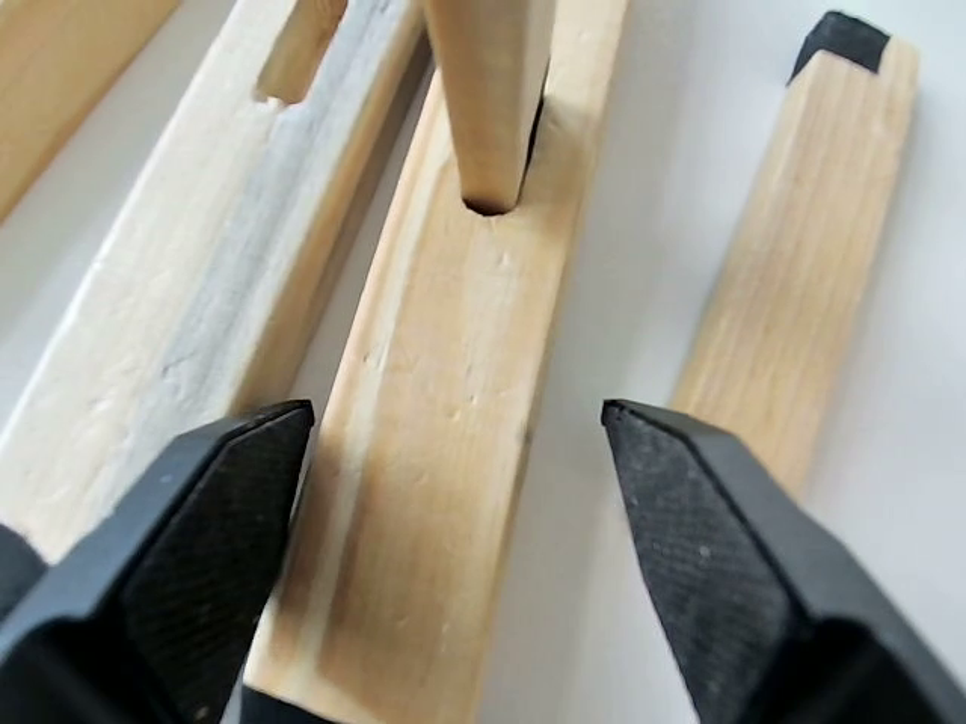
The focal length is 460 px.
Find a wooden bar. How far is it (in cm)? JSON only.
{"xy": [373, 634], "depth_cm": 7.8}
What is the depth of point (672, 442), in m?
0.073
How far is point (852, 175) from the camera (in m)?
0.106
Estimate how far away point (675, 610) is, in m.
0.070
